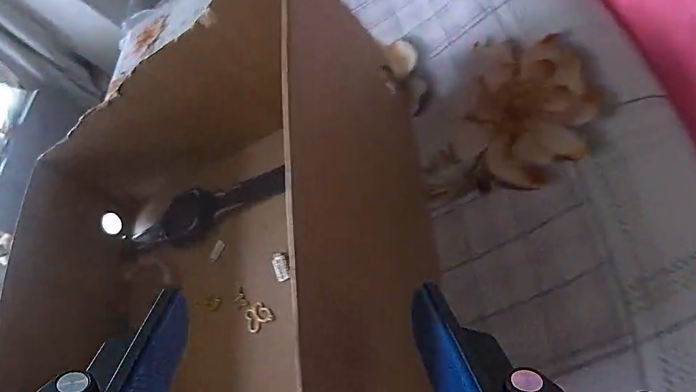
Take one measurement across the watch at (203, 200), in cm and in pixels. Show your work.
Actual span ≈ 3.4 cm
Opposite edges: (196, 187), (216, 226)
Span in the image = √((216 − 196)² + (226 − 187)²) = 44 px
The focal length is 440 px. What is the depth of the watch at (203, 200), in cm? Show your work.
Distance from the camera = focal length × actual span / span in the image = 440 × 3.4 / 44 = 34.0 cm
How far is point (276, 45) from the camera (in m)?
0.258
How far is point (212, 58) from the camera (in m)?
0.266
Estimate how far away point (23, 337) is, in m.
0.271
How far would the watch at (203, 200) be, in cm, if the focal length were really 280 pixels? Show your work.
Distance from the camera = focal length × actual span / span in the image = 280 × 3.4 / 44 = 21.6 cm
